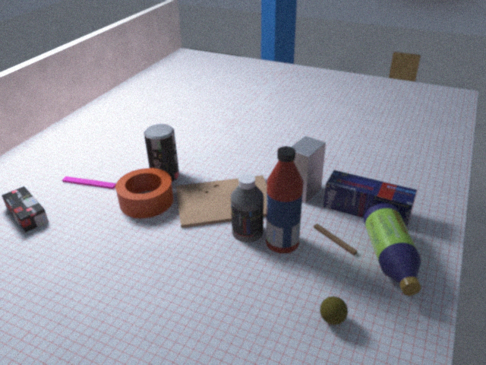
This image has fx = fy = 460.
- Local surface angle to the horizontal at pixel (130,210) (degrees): 90°
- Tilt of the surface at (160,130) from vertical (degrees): 90°
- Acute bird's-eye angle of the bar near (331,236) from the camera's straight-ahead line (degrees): 38°
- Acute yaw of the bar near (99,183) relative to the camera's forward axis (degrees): 75°
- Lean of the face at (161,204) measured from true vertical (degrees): 0°
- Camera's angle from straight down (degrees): 55°
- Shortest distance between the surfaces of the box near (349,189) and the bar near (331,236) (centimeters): 6 centimetres
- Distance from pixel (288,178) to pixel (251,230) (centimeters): 15 centimetres
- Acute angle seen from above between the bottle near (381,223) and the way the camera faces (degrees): 1°
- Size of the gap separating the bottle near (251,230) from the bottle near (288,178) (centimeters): 1 centimetre
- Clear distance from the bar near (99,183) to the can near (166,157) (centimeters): 8 centimetres
